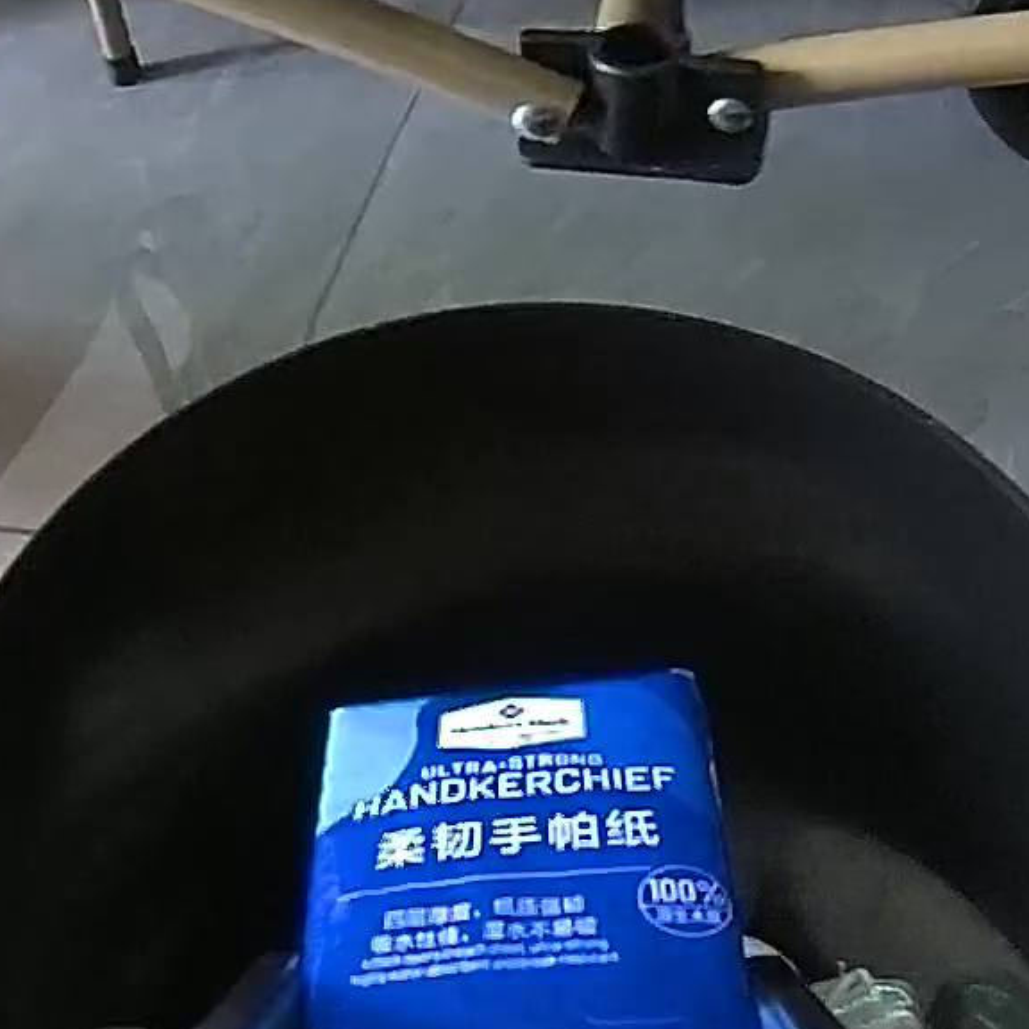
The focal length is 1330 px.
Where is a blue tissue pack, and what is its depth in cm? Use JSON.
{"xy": [526, 985], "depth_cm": 13.2}
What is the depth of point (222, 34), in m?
0.795
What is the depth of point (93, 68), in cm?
78.7
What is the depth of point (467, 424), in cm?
28.2
